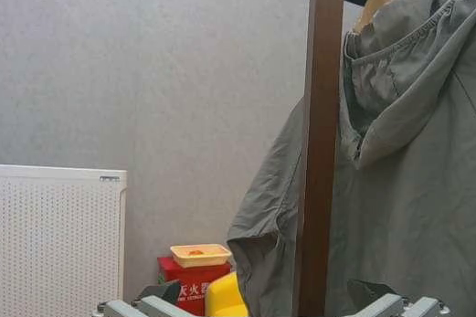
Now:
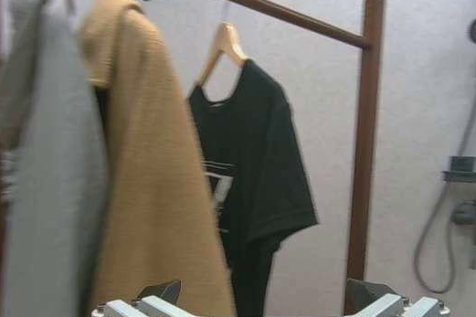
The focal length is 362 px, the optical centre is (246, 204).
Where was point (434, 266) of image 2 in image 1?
out of view
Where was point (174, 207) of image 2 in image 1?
out of view
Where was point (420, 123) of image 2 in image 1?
out of view
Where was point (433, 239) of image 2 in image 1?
out of view
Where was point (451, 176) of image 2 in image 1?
out of view
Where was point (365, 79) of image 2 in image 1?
out of view
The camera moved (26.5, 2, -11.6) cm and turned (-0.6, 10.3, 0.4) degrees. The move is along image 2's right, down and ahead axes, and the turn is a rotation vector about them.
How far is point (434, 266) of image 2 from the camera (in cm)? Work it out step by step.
Same point in image 1: out of view, so can't triangulate
Depth ~ 156.7 cm
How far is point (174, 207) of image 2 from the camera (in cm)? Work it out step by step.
Same point in image 1: out of view, so can't triangulate
Depth ~ 34.2 cm
